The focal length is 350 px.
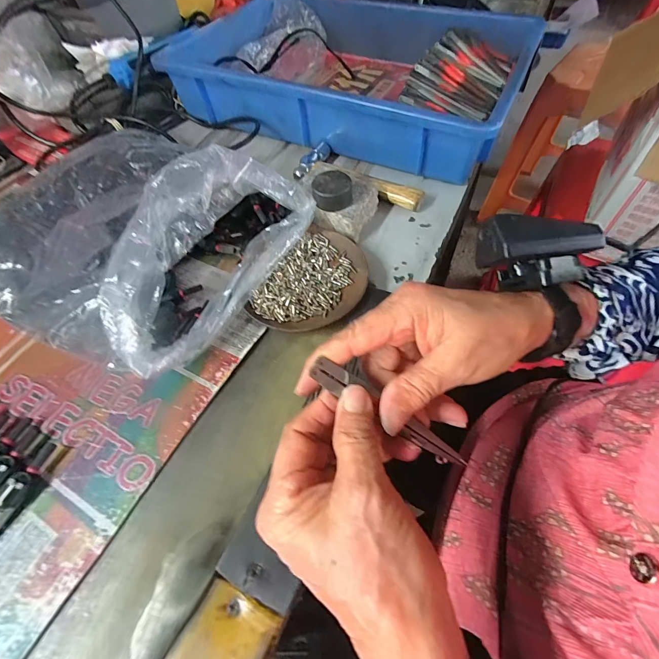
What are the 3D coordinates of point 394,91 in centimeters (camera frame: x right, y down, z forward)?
(9.8, -36.0, 51.1)

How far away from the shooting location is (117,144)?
1.283 ft

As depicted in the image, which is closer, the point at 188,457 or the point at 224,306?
the point at 188,457

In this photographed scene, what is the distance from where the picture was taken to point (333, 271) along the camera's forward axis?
0.319m

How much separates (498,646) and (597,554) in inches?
4.41

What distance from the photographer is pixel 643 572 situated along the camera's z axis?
0.156 m

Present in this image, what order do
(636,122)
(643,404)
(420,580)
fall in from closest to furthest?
(420,580) → (643,404) → (636,122)

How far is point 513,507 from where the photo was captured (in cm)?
25.5

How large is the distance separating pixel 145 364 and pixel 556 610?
29.0 cm

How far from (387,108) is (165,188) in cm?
22.6

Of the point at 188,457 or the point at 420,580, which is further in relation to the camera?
the point at 188,457

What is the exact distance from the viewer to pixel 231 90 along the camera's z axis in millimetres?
420

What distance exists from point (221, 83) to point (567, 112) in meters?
0.977

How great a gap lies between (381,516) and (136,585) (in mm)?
164

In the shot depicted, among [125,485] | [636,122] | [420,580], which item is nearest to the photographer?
[420,580]

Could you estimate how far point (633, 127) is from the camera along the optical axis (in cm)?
40.3

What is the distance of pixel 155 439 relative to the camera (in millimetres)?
260

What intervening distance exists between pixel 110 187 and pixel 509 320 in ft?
1.290

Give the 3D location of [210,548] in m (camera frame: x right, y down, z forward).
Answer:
(-0.071, 0.131, 0.220)

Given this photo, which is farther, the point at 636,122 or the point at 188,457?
the point at 636,122

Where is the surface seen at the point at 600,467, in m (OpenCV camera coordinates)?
(0.158, 0.080, 0.203)

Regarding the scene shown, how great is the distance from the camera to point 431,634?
0.445 feet

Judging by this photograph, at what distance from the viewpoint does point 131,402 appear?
27.8 centimetres
